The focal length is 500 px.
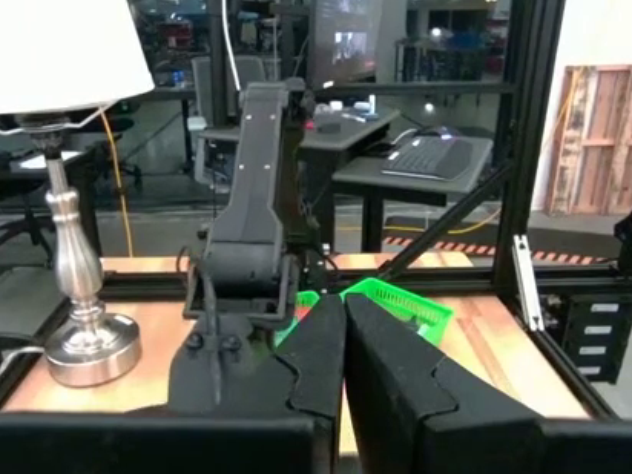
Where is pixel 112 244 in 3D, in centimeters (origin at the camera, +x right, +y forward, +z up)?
(-131.9, 315.3, -4.9)

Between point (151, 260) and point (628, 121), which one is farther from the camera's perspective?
point (628, 121)

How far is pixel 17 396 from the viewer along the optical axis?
2.040 feet

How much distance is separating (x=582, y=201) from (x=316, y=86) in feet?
10.160

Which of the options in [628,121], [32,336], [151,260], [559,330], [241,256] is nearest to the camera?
[241,256]

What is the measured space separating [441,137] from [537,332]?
1049mm

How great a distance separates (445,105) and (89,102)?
10.838ft

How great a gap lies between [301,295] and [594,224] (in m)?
3.386

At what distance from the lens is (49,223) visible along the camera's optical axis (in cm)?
315.4

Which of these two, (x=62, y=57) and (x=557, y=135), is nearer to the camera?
(x=62, y=57)

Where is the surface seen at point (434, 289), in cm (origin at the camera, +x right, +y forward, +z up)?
(20.6, 87.9, -9.1)

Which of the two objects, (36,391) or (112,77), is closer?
(112,77)

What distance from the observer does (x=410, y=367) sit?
7.1 centimetres

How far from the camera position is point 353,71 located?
160.4 cm

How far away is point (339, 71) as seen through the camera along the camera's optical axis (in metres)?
1.489

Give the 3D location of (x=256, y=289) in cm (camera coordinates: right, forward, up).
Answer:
(-4.9, 40.4, -4.2)

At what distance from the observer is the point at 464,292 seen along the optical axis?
0.886 meters

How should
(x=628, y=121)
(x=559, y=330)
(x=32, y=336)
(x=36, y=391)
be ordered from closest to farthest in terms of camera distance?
(x=36, y=391) → (x=32, y=336) → (x=559, y=330) → (x=628, y=121)

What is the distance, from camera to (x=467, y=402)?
0.203 ft

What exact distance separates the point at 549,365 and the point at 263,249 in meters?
0.507

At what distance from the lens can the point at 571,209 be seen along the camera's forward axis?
3773 millimetres

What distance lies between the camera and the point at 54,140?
1.848 feet

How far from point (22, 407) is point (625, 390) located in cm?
214.0
